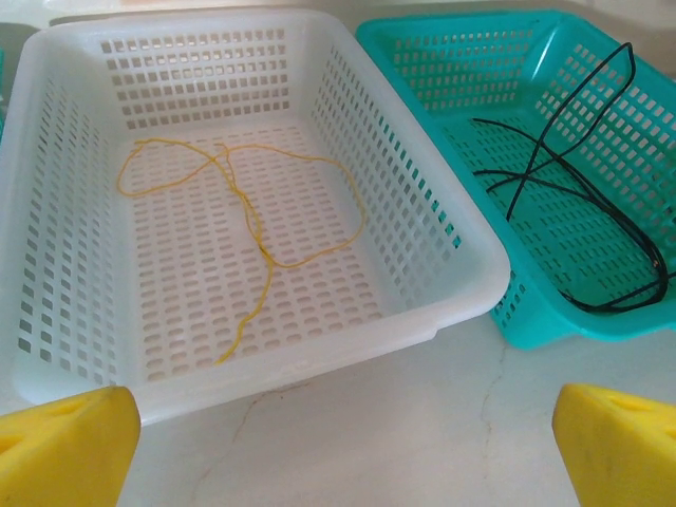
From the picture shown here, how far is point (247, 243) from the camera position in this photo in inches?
13.58

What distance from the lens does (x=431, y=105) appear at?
46.9cm

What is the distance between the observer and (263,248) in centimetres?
34.0

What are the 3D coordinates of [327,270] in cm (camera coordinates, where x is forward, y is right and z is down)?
(33.5, -0.9, 1.5)

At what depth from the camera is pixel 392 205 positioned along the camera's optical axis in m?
0.316

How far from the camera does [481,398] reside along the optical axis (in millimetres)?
288

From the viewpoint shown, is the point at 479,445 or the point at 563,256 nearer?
the point at 479,445

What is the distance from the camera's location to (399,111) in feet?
1.014

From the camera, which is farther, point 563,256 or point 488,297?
point 563,256

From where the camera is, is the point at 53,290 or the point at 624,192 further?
the point at 624,192

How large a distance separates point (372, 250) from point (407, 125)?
102 millimetres

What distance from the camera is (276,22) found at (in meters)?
0.391

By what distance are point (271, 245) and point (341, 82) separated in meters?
0.161

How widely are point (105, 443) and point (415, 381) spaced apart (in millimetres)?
237

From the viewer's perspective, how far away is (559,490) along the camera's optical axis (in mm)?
257

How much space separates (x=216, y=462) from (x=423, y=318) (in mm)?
157

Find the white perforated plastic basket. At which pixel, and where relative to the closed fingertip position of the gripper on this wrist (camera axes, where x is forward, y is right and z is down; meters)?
[465,255], offset (0.152, 0.073, -0.034)

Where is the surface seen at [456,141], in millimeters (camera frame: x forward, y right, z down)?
(460, 131, -124)
